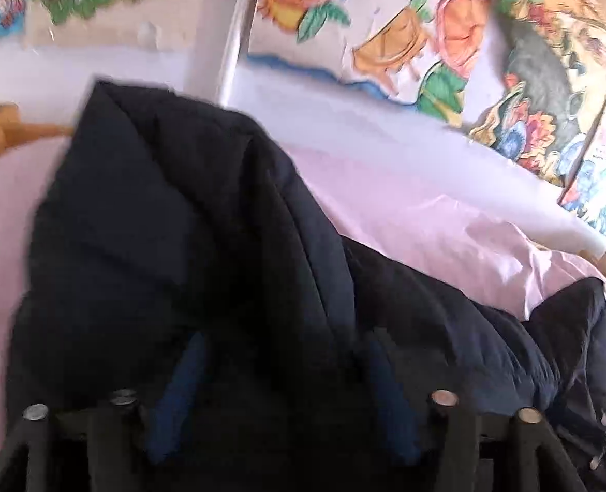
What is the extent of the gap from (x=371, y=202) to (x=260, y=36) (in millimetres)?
191

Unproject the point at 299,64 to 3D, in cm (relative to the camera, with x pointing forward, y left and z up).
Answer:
(27.6, 0.0, 17.9)

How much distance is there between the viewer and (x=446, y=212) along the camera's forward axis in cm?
29.9

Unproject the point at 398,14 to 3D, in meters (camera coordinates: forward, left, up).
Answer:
(0.247, -0.101, 0.234)

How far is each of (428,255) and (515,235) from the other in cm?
19.2

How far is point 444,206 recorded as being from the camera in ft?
1.012

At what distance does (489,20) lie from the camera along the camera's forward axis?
248mm

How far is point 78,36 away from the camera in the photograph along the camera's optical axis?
0.226 m

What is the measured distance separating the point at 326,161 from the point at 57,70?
333mm

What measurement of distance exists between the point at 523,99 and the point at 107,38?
501 mm

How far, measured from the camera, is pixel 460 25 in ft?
0.835

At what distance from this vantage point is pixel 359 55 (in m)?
0.270

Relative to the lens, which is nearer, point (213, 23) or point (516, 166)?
point (213, 23)

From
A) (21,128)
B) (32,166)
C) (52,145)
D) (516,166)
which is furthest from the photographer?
(516,166)

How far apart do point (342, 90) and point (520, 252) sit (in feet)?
0.882

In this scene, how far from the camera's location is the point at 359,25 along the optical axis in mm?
252

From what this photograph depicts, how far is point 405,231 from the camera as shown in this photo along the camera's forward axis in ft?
0.775

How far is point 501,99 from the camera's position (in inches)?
12.18

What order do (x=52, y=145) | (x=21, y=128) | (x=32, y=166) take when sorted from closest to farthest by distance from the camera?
(x=32, y=166) < (x=52, y=145) < (x=21, y=128)

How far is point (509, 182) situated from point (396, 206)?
0.257 metres

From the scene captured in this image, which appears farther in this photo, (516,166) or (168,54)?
(516,166)

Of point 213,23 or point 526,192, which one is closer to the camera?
point 213,23

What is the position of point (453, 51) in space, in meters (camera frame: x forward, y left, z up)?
(0.274, -0.170, 0.213)
